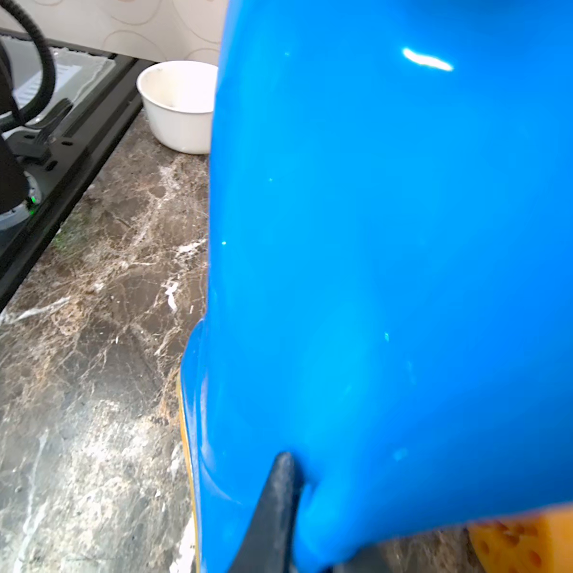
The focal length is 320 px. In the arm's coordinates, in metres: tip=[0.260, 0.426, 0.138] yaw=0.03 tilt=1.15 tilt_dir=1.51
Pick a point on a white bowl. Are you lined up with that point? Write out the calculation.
White bowl: at (177, 84)
Spot straight below the gripper: (268, 513)
Error right in the image ≈ -0.147 m
Error up in the image ≈ 0.395 m
Image right, in the arm's axes = (cos(yaw), sin(yaw)) = (cos(0.03), sin(0.03)) = (1.000, 0.030)
Image up, in the arm's axes = (-sin(yaw), cos(yaw)) = (-0.030, 1.000)
Move = error right × image right + error up × image up = -0.147 × (1.000, 0.030) + 0.395 × (-0.030, 1.000) = (-0.159, 0.391) m
Goal = tip + move = (0.260, 0.426) + (-0.159, 0.391) = (0.101, 0.817) m
Distance to move = √((-0.159)² + 0.391²) = 0.422 m
Lined up (within 0.02 m)? 0.422 ≥ 0.02, so no
